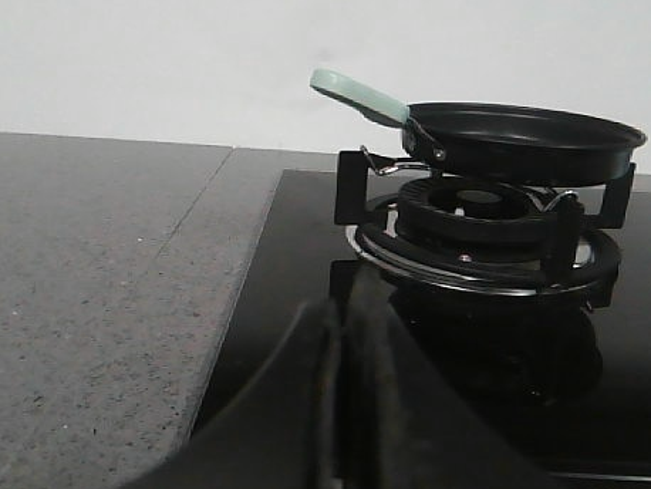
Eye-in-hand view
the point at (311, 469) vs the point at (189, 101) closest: the point at (311, 469)
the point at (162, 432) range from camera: 28.2 centimetres
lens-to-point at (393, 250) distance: 42.9 centimetres
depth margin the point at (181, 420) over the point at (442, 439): 21.2 centimetres
